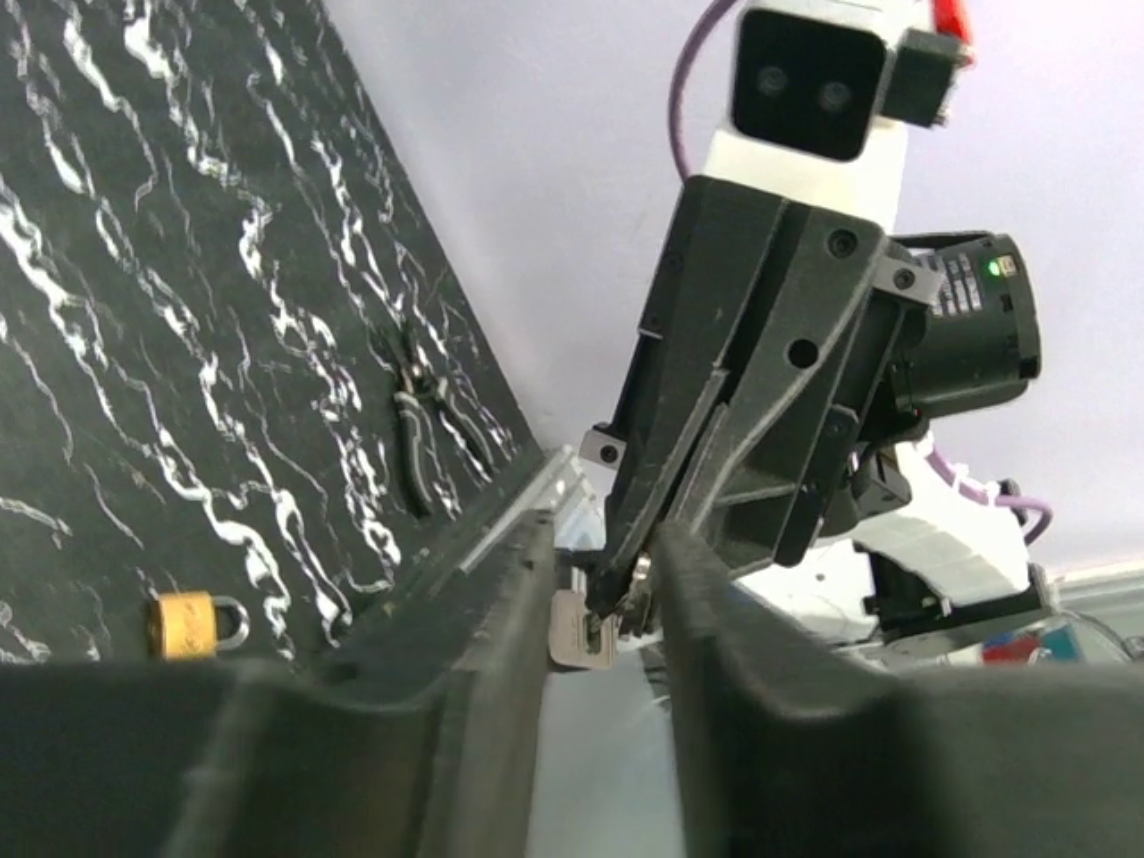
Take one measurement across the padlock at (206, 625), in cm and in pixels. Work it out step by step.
Real span ~ 6.0 cm
Endpoints: (149, 625), (247, 625)
Span in the image = 247 - 149 = 98 px
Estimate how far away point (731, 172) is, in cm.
22.1
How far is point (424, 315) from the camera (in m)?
0.730
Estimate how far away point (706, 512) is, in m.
0.176
